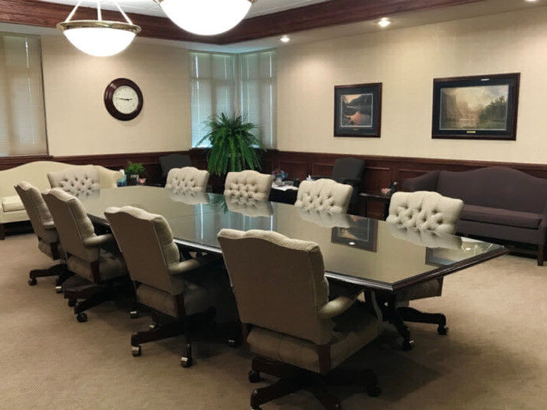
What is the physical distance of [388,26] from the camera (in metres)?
6.84

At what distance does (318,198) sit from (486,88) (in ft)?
9.88

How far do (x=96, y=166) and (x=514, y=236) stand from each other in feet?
18.0

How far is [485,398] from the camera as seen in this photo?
279cm

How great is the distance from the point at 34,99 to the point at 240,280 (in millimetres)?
6141

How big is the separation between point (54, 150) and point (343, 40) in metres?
4.43

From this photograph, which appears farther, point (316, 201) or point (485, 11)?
point (485, 11)

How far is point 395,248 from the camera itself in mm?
3008

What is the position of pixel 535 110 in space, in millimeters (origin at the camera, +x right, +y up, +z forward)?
(2876, 1043, 5940)

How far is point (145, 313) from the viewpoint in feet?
13.2

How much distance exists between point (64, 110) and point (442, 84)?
519cm

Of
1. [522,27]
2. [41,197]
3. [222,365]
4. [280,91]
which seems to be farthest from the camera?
[280,91]

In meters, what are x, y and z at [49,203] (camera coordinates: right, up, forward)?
(-1.65, 0.01, 3.92)

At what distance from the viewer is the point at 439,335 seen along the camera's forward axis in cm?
360

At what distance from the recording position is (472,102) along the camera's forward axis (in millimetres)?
6398

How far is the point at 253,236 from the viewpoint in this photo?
238 cm

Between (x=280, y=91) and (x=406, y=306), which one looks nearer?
(x=406, y=306)

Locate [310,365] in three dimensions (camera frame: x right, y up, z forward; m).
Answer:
(0.17, -0.72, 2.43)

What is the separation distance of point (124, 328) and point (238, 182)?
2100 millimetres

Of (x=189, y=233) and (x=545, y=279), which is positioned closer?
(x=189, y=233)

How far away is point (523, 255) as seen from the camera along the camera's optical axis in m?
5.69

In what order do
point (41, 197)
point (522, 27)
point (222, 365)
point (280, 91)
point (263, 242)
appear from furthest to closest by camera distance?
point (280, 91), point (522, 27), point (41, 197), point (222, 365), point (263, 242)

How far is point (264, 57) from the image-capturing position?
903 cm
